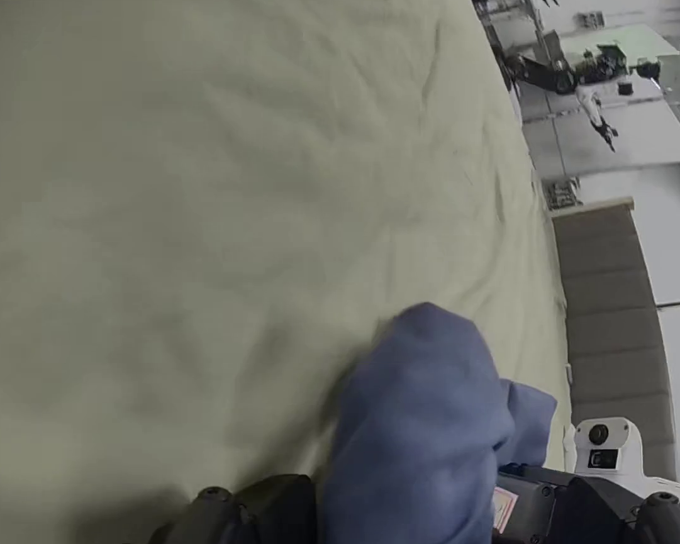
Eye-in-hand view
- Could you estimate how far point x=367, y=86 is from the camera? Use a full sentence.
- The camera's distance to point x=367, y=86 comes out to 6.9in.
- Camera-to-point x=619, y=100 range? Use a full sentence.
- Point x=619, y=100 appears at a camera distance of 102.5in.
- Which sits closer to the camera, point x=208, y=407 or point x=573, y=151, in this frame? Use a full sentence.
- Between point x=208, y=407 and point x=573, y=151, the lens is nearest to point x=208, y=407.
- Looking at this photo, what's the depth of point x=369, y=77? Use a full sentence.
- The camera depth at point x=369, y=77 is 7.0in.
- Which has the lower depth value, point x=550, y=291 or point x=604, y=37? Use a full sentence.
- From the camera's viewpoint, the closer of point x=550, y=291 and point x=604, y=37 is point x=550, y=291.
